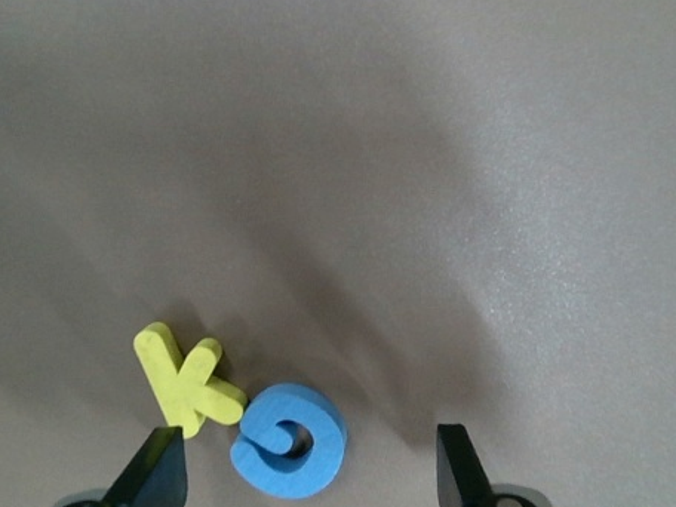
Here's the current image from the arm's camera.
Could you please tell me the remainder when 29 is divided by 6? Five
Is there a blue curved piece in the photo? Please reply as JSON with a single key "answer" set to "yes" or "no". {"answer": "yes"}
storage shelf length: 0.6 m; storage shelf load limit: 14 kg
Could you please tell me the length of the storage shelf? The storage shelf is 0.6 m long.
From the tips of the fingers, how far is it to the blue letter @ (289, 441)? 1.0 centimeters
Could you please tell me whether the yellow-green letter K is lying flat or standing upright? Lying flat
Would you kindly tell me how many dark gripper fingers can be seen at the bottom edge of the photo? There are two gripper fingers in view.
